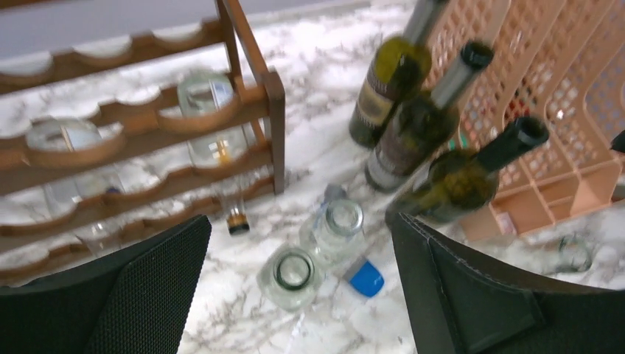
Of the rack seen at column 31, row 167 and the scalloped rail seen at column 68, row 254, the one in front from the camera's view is the rack.
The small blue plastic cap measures 4.2 cm across.
